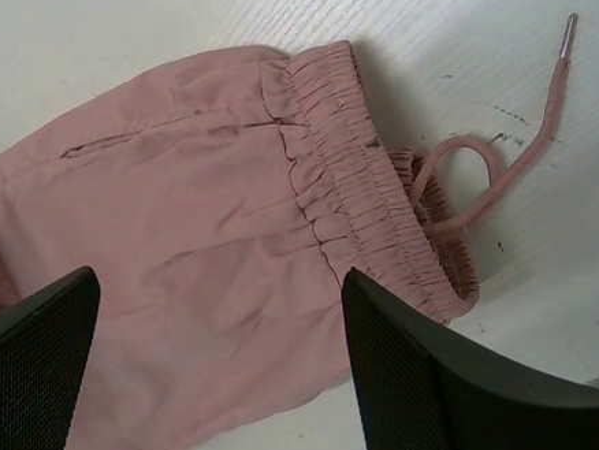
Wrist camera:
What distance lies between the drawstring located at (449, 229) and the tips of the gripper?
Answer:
The drawstring located at (449, 229) is located 15.8 cm from the end effector's fingertips.
